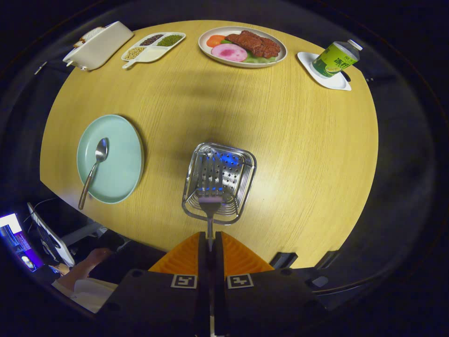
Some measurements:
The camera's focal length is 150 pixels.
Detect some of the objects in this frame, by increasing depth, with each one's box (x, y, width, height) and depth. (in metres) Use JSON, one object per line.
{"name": "silver spoon", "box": [78, 138, 31, 72], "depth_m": 0.276}
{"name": "light green plate", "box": [77, 115, 67, 89], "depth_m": 0.290}

